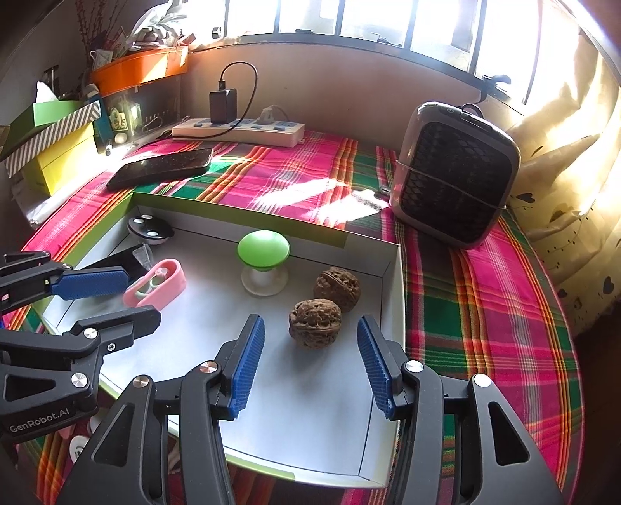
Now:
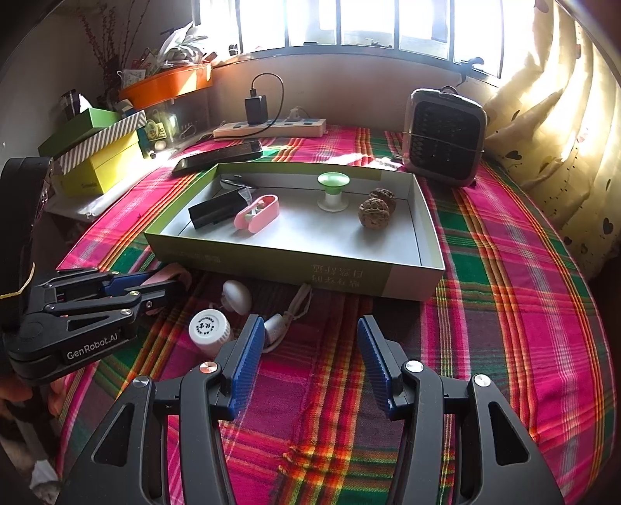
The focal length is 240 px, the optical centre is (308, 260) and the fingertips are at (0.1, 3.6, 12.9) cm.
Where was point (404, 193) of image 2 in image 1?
[379, 268]
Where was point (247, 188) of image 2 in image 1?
[147, 245]
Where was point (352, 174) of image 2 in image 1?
[302, 234]
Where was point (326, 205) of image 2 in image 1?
[252, 283]
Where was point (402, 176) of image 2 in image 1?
[380, 246]
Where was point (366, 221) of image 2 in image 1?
[297, 338]
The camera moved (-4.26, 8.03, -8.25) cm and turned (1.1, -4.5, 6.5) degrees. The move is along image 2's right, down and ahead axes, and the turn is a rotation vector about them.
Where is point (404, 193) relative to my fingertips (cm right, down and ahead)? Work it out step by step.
Same point in image 1: (379, 268)
Lens distortion: too large to triangulate
Depth by eye ≈ 25.3 cm
Right of the camera ≈ 11.0 cm
Down from the camera ≈ -7.7 cm
From the fingertips = (right, down, depth) - fingertips = (11.0, -7.7, 25.3) - (0.1, 3.6, 12.9) = (10.9, -11.3, 12.4) cm
Between the fingers? no
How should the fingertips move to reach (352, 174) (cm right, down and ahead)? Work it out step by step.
Same point in image 1: (302, 234)
Lens distortion: too large to triangulate
Depth by eye ≈ 25.2 cm
Right of the camera ≈ 4.8 cm
Down from the camera ≈ -9.6 cm
From the fingertips = (right, down, depth) - fingertips = (4.8, -9.6, 25.2) - (0.1, 3.6, 12.9) = (4.7, -13.2, 12.3) cm
Between the fingers? no
